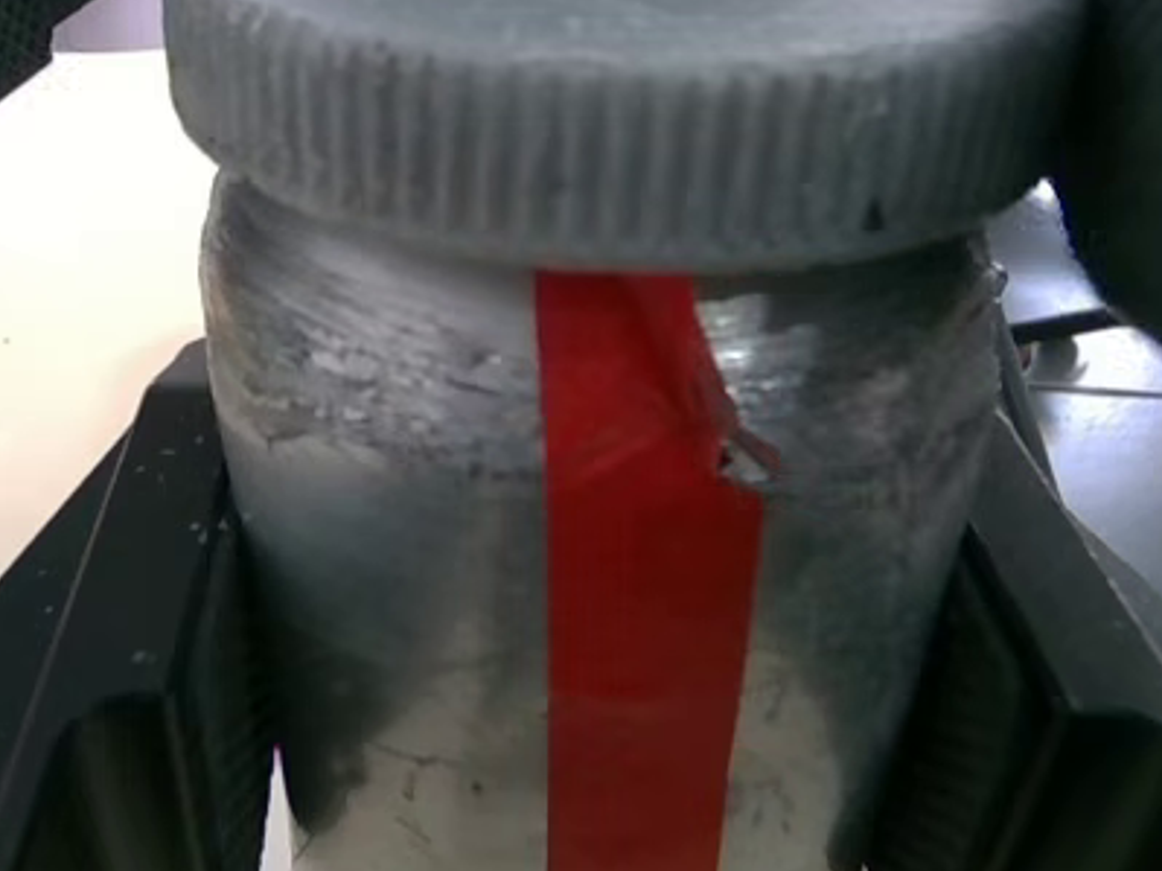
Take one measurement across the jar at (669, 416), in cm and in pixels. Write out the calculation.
Actual span ≈ 4.2 cm
Edges: (219, 416), (991, 416)
Apparent span = 991 − 219 = 772 px
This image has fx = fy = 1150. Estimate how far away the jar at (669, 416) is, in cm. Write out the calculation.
Distance from the camera = focal length × actual span ÷ apparent span = 1150 × 4.2 ÷ 772 = 6.3 cm
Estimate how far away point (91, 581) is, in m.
0.064
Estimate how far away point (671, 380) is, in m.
0.054
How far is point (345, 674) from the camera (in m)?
0.065
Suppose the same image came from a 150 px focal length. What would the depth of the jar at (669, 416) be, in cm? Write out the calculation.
Distance from the camera = focal length × actual span ÷ apparent span = 150 × 4.2 ÷ 772 = 0.8 cm
